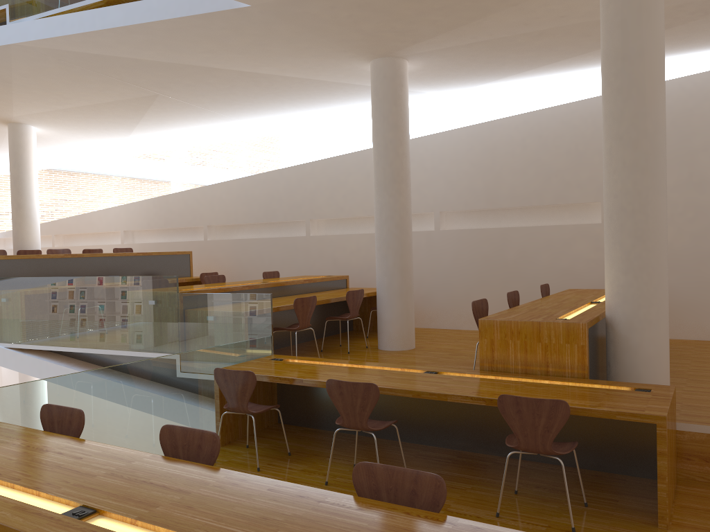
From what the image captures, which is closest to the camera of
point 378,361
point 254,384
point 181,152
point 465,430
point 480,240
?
point 254,384

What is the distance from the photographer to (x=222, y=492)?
7.73 feet

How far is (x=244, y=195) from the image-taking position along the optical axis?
10346mm

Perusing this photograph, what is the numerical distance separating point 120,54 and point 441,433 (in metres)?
5.55

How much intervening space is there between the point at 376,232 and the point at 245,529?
16.8ft

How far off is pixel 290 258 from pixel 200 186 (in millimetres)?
2423

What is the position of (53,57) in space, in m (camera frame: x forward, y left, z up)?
(7.20, 3.53, 2.45)

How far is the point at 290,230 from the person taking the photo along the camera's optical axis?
10.2m

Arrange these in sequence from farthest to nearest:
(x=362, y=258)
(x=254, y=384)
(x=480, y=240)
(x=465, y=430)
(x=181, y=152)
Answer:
(x=181, y=152) → (x=362, y=258) → (x=480, y=240) → (x=465, y=430) → (x=254, y=384)

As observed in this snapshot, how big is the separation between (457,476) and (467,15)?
3935mm

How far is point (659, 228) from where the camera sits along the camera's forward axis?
4.35 meters

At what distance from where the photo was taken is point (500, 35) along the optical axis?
6113 millimetres

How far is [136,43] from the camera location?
21.8 feet

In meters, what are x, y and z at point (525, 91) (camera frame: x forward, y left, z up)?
(8.01, -2.23, 2.28)

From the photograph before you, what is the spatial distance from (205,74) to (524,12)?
161 inches

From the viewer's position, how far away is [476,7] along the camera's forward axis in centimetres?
532

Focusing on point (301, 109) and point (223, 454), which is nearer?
point (223, 454)

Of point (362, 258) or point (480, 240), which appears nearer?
point (480, 240)

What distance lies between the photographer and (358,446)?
15.6 feet

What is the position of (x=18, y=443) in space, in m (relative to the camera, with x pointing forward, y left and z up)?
(3.05, 1.67, -0.88)

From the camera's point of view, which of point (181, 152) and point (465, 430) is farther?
point (181, 152)

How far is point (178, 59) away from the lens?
7.20m

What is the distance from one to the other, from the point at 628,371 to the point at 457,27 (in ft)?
11.4
